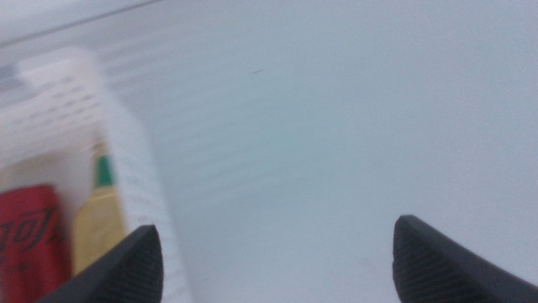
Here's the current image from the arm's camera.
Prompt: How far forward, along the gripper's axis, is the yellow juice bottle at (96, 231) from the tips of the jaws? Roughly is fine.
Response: 18 cm.

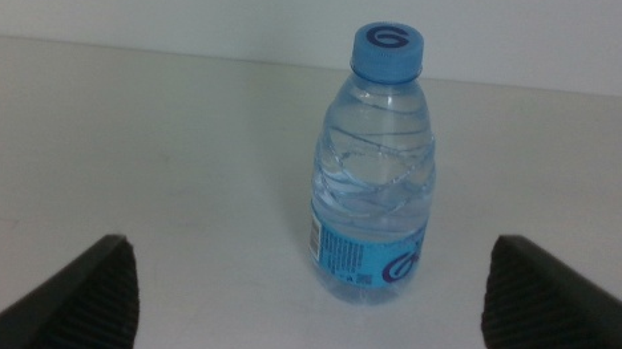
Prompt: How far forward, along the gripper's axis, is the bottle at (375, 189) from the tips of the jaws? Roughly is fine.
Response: 16 cm.

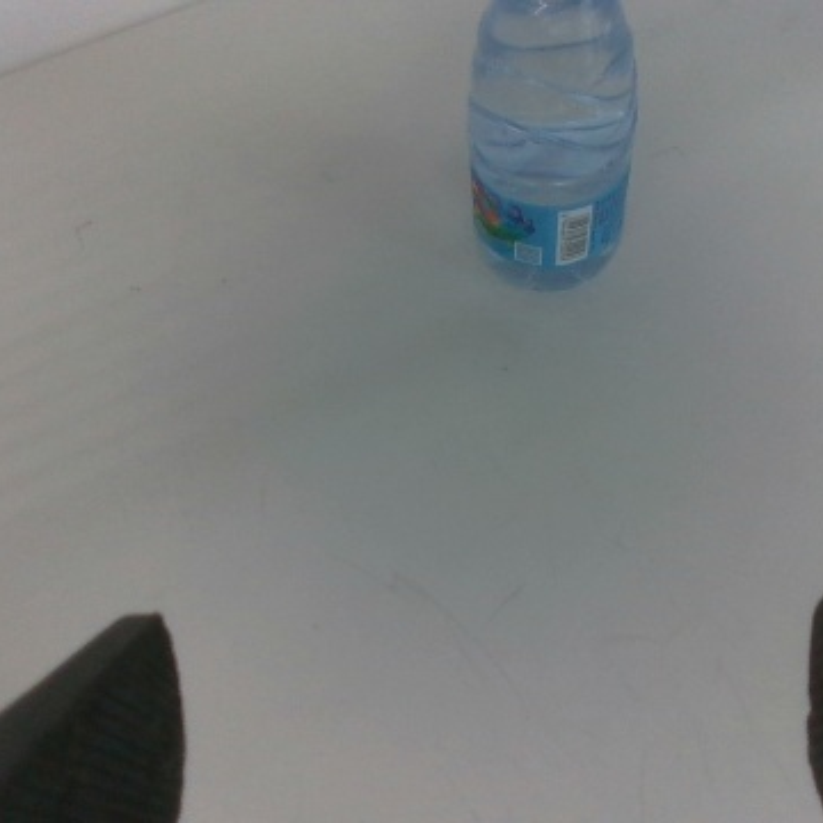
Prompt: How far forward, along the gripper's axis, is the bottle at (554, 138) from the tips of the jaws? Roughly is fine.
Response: 28 cm.

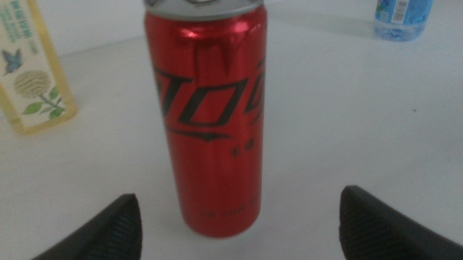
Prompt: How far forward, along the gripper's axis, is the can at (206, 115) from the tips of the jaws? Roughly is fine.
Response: 5 cm.

